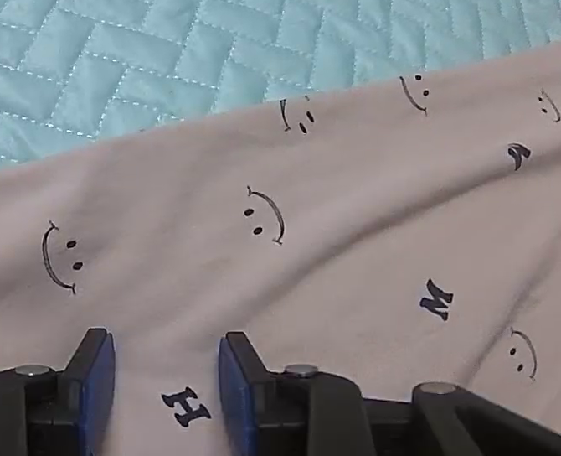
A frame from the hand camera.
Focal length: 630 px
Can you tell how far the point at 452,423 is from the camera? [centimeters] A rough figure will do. Around 8cm.
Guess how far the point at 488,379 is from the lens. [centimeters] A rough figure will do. About 16cm.
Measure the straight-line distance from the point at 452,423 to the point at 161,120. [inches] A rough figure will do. They're about 5in apart.
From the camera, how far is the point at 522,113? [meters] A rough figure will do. I'd estimate 0.22m.
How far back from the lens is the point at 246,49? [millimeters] 200mm or so.
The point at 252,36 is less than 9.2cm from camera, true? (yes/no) no
